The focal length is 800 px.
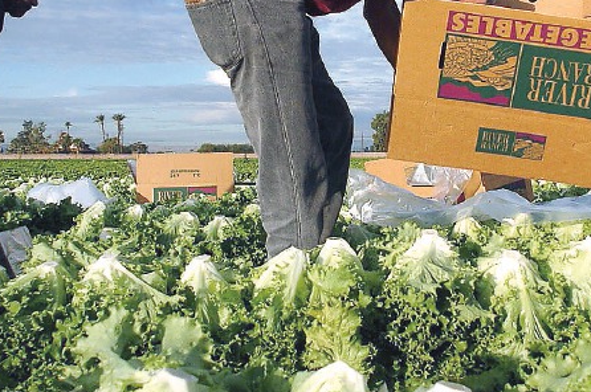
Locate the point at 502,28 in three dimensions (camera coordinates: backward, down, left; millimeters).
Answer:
(-3580, -772, -957)

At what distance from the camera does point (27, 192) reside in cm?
868

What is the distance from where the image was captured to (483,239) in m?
3.94

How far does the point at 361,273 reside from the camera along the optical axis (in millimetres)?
3084

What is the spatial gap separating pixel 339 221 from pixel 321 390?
2.35 meters

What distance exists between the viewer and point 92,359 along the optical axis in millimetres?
2746

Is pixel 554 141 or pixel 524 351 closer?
pixel 524 351

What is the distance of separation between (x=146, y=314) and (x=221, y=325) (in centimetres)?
27

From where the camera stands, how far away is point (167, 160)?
28.9ft

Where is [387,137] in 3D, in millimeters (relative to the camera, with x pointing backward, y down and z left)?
(-4009, -299, -467)

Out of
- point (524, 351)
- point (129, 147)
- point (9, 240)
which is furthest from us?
point (129, 147)

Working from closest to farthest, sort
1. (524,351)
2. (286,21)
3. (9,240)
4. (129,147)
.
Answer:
(524,351) < (286,21) < (9,240) < (129,147)

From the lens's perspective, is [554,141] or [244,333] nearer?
[244,333]

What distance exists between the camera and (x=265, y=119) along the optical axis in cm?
362

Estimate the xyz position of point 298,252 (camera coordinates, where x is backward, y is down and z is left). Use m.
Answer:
(-3.24, 0.22, -0.02)

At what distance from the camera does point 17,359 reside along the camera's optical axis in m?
2.93

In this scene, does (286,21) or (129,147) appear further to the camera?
(129,147)

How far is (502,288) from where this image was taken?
3.16m

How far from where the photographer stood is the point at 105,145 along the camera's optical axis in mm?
67114

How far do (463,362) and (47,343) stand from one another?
1467mm

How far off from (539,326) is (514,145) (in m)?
1.09

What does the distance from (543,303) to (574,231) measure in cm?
84

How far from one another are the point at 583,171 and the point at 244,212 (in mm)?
2130
